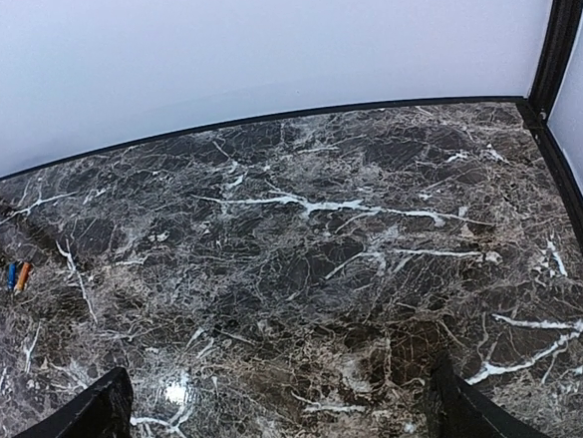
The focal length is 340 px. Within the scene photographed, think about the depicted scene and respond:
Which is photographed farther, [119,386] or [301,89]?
[301,89]

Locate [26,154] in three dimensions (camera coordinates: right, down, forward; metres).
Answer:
(-0.545, -0.134, 0.547)

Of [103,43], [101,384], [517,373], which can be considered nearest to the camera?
[101,384]

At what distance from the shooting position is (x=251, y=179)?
1.279ft

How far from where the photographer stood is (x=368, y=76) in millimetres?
416

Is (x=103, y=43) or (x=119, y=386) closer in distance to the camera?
(x=119, y=386)

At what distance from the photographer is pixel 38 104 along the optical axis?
17.66 inches

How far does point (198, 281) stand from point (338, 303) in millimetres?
140

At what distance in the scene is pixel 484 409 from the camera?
65 mm

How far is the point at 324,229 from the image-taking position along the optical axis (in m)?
0.333

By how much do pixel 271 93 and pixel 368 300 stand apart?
30.6 centimetres

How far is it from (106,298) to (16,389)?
0.187 meters

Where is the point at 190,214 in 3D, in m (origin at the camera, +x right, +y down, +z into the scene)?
(-0.116, -0.006, 0.381)

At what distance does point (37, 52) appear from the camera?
0.367m

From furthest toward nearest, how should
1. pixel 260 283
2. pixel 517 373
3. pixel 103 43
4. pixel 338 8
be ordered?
pixel 103 43 → pixel 338 8 → pixel 260 283 → pixel 517 373

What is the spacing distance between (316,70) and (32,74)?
1.459 ft

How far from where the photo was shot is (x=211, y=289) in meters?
0.321

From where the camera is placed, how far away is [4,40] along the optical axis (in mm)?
339

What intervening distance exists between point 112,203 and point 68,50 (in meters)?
0.236

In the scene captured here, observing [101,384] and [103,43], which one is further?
[103,43]

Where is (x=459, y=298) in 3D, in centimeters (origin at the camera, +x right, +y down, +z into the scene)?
(14.6, 6.9, 26.6)

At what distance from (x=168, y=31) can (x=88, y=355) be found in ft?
1.299

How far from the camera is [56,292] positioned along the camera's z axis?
361 mm
